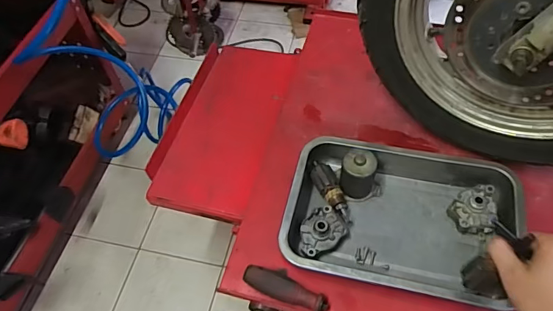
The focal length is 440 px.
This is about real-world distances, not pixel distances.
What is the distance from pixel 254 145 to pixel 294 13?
81.2cm

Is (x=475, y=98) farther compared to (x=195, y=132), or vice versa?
(x=195, y=132)

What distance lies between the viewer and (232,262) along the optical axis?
630 millimetres

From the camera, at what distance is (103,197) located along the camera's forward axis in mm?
1104

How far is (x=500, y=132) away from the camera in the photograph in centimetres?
63.3

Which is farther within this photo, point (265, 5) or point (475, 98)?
point (265, 5)

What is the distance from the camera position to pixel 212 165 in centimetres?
72.6

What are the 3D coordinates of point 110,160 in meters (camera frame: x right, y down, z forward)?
(-0.441, 0.014, 1.161)

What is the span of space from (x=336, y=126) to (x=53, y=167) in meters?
0.691

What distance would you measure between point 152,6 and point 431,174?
121.9 cm

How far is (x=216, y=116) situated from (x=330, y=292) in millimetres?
364

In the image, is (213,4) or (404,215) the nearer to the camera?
(404,215)

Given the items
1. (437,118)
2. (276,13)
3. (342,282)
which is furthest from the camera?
(276,13)

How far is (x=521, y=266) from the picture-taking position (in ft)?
1.443

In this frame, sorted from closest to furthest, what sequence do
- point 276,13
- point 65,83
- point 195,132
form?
1. point 195,132
2. point 65,83
3. point 276,13

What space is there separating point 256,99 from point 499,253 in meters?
0.476

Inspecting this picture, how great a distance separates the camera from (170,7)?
1227 millimetres

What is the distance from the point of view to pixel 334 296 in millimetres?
587

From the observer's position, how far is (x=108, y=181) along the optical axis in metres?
1.138

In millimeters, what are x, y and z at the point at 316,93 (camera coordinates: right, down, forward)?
(72, -111, 783)

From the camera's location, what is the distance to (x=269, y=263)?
0.629m

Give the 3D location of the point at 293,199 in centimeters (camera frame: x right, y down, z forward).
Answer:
(2.4, 6.2, 62.5)

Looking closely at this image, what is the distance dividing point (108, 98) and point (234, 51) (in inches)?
17.64
